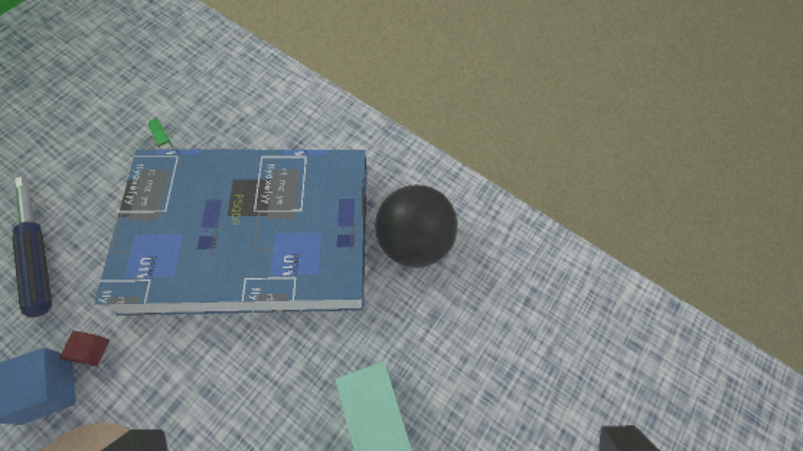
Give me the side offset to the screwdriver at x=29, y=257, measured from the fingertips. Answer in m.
Roughly 0.302 metres to the left for the screwdriver at x=29, y=257.

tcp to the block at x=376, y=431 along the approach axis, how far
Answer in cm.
Around 20.1 centimetres to go.

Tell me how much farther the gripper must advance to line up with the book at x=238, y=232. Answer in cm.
The book at x=238, y=232: 29.9 centimetres.

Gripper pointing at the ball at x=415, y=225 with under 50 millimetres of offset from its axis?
no

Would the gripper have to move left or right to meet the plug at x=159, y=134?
Left.

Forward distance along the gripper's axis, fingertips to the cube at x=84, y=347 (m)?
Still 0.245 metres.

